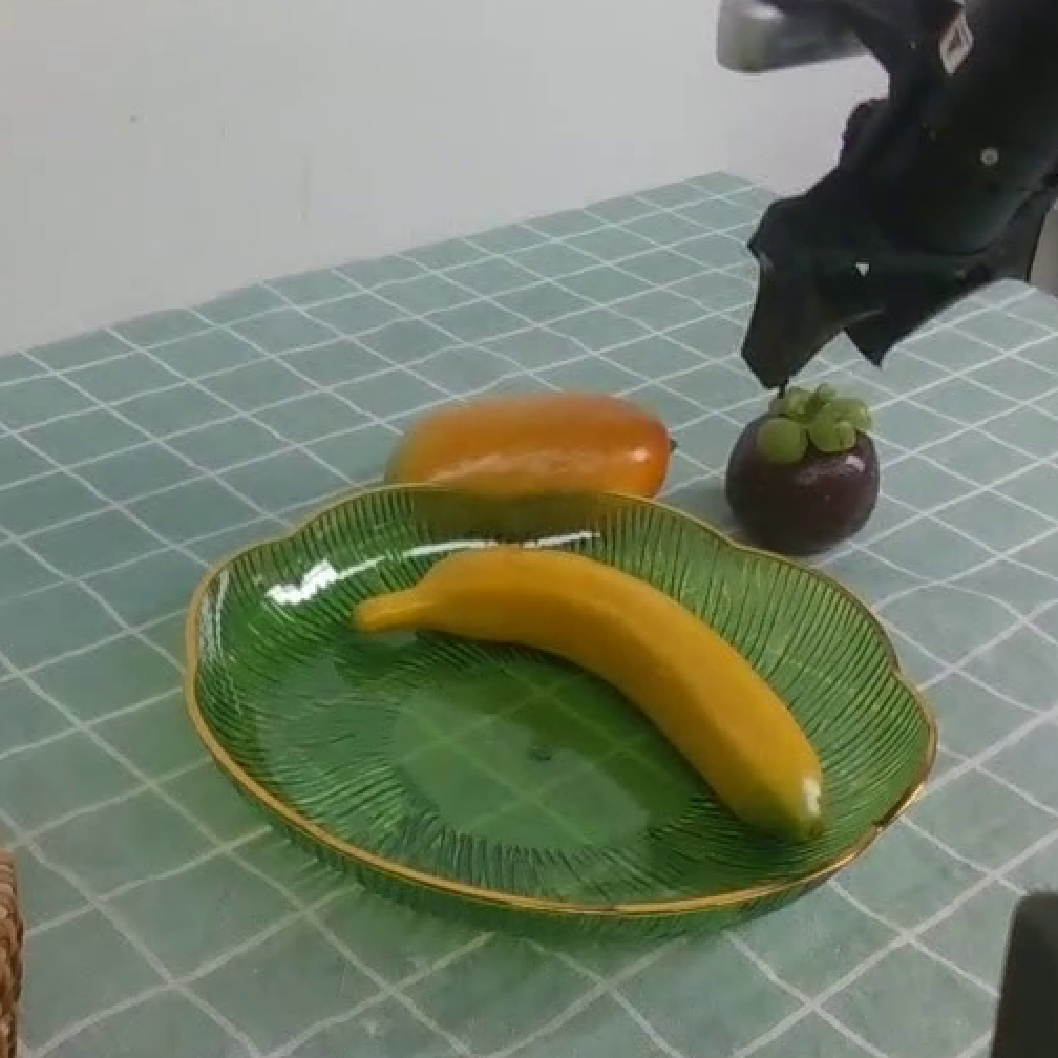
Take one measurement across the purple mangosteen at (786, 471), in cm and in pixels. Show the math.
True span: about 6.2 cm
Opposite edges: (725, 471), (878, 471)
Span in pixels = 878 - 725 = 153 px
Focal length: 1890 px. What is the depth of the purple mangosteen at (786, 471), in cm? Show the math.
Distance from the camera = focal length * true span / span in pixels = 1890 * 6.2 / 153 = 76.6 cm
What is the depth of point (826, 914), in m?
0.599
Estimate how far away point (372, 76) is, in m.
0.994
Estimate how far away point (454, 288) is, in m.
1.026
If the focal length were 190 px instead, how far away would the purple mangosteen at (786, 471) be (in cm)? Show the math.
Distance from the camera = focal length * true span / span in pixels = 190 * 6.2 / 153 = 7.7 cm
